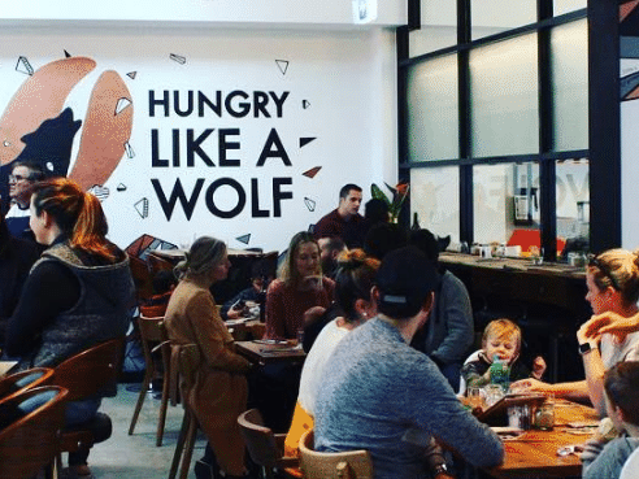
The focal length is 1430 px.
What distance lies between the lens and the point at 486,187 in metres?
10.6

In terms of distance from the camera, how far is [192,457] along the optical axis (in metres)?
8.30

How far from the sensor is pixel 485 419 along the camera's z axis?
5.45m

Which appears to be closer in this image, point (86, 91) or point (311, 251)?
point (311, 251)

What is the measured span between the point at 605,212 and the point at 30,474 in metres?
4.30

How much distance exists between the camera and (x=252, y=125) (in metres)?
12.8

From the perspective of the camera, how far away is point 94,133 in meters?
12.4

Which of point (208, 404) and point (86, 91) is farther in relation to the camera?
point (86, 91)

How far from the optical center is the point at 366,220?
417 inches

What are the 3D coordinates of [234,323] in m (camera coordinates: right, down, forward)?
(-0.54, 0.53, 9.06)

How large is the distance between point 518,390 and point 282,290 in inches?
118

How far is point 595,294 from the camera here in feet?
18.7

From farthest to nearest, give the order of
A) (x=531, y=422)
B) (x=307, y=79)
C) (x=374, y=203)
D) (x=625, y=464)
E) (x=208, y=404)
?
1. (x=307, y=79)
2. (x=374, y=203)
3. (x=208, y=404)
4. (x=531, y=422)
5. (x=625, y=464)

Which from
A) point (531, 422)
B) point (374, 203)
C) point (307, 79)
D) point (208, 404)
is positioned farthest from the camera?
point (307, 79)

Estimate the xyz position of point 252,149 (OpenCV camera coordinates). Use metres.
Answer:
(-0.60, -0.81, 12.84)

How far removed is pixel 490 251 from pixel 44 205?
15.5 feet

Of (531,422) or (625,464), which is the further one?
(531,422)

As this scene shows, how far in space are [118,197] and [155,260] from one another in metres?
1.09

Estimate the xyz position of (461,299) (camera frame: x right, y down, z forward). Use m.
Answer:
(0.73, 0.31, 7.37)

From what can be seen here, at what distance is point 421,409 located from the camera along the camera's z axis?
432 cm

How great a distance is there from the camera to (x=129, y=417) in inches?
402

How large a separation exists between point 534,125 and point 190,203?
161 inches

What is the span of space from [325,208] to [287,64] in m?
1.37
